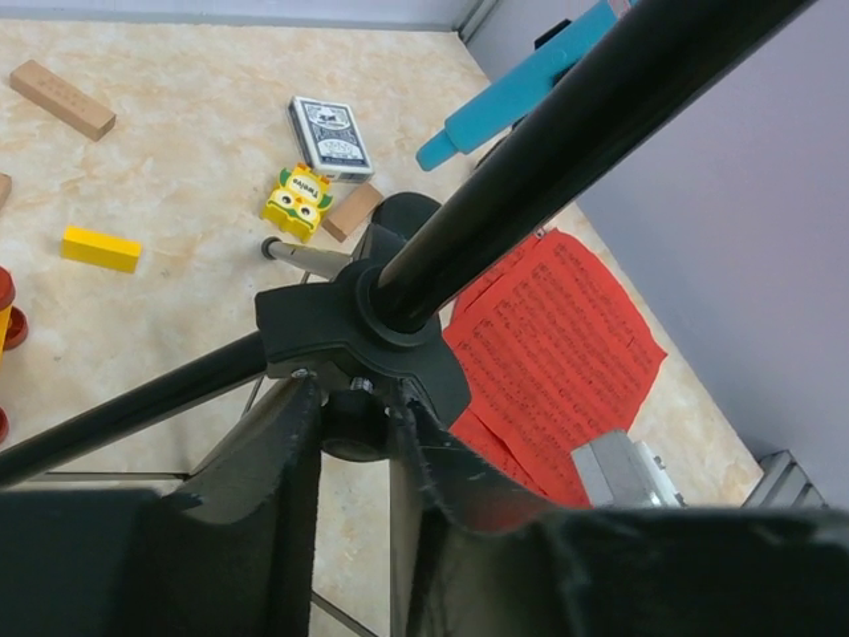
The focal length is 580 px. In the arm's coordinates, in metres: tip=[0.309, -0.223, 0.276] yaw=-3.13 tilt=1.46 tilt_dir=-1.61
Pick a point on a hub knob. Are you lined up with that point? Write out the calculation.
Hub knob: at (356, 422)
Spot straight below the gripper: (356, 393)
Offset right in the picture ~ 0.001 m
Offset up in the picture ~ -0.008 m
Picture right, in the arm's axes = (cos(yaw), sin(yaw)) = (cos(-3.13), sin(-3.13)) = (-1.000, -0.012)
Picture up, in the arm's axes = (-sin(yaw), cos(yaw)) = (0.012, -1.000)
Move = offset right * picture right + offset up * picture up = 0.001 * (-1.000, -0.012) + (-0.008) * (0.012, -1.000) = (-0.001, 0.008) m
New position = tip + move = (0.309, -0.223) + (-0.001, 0.008) = (0.308, -0.215) m
Length of the move = sqrt((-0.001)**2 + 0.008**2) = 0.008 m
Lined up (within 0.02 m)? 0.008 < 0.02, so yes
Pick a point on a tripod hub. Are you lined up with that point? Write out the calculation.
Tripod hub: at (342, 312)
Spot straight below the gripper: (356, 393)
Offset right in the picture ~ -0.004 m
Offset up in the picture ~ 0.024 m
Picture right, in the arm's axes = (cos(yaw), sin(yaw)) = (cos(-3.13), sin(-3.13)) = (-1.000, -0.012)
Picture up, in the arm's axes = (-sin(yaw), cos(yaw)) = (0.012, -1.000)
Move = offset right * picture right + offset up * picture up = -0.004 * (-1.000, -0.012) + 0.024 * (0.012, -1.000) = (0.004, -0.024) m
New position = tip + move = (0.309, -0.223) + (0.004, -0.024) = (0.313, -0.247) m
Length of the move = sqrt(0.004**2 + (-0.024)**2) = 0.024 m
Lined up (within 0.02 m)? 0.024 >= 0.02, so no
